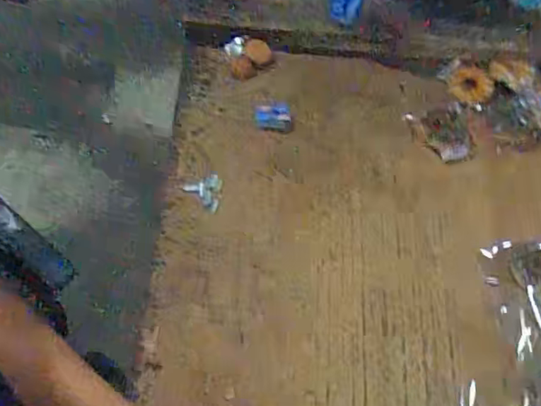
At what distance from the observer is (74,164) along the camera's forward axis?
0.919 metres

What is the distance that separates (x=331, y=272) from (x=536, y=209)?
373 mm

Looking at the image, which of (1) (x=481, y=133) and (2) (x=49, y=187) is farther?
(1) (x=481, y=133)

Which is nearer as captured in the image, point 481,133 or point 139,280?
point 139,280

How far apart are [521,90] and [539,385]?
0.515 meters

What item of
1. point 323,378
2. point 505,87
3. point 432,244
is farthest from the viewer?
point 505,87

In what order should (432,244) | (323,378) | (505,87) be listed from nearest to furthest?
(323,378)
(432,244)
(505,87)

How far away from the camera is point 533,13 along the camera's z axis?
986mm

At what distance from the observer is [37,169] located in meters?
0.899

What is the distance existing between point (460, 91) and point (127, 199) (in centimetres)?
61.1

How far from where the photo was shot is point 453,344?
0.852m

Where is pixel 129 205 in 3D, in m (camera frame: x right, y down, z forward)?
(-0.231, 0.004, 0.920)

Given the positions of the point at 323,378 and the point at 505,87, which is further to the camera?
the point at 505,87

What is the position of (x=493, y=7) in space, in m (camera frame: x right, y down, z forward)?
(0.382, -0.334, 0.962)

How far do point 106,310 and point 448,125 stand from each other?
64.6 centimetres

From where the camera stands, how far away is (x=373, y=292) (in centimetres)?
87.7

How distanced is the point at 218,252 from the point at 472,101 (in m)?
0.528

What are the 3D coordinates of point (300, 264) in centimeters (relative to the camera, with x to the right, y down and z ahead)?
(4.8, 9.9, 89.6)

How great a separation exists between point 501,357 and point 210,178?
0.534 meters

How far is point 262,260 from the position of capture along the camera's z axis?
2.954 ft

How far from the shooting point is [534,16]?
3.263 ft

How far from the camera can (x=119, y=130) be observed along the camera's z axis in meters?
0.950

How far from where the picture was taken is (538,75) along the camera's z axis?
1030mm
